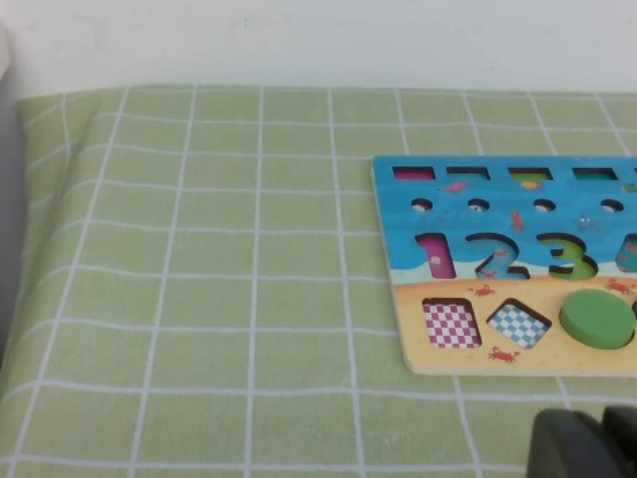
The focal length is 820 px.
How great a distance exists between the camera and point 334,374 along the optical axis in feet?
1.244

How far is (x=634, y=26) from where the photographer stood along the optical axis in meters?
0.593

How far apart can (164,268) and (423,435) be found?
0.536ft

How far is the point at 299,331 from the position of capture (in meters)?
0.400

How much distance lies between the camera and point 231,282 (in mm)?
426

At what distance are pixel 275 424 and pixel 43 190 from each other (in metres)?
0.274

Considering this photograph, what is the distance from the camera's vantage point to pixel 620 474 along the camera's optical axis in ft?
0.308

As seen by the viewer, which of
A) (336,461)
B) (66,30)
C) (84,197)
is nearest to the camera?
(336,461)

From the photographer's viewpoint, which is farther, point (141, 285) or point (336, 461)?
point (141, 285)

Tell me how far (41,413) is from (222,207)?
0.560ft

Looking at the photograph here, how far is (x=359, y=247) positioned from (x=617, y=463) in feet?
1.183

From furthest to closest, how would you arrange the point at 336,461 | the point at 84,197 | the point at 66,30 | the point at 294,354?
the point at 66,30, the point at 84,197, the point at 294,354, the point at 336,461

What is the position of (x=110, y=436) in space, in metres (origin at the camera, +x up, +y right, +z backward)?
(-0.083, -0.088, -0.343)

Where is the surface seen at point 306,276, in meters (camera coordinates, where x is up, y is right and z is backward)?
(-0.020, -0.006, -0.433)

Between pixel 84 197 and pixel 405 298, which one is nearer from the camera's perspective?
pixel 405 298

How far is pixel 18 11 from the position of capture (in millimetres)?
571

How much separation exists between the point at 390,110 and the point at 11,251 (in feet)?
1.098

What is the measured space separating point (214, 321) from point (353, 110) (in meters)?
0.230

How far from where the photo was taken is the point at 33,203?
0.535 metres

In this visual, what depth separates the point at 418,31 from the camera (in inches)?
23.05

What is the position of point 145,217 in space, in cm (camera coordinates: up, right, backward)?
(1.2, -9.9, -46.6)

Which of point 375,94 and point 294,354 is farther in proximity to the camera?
point 375,94

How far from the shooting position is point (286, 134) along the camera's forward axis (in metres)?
0.547
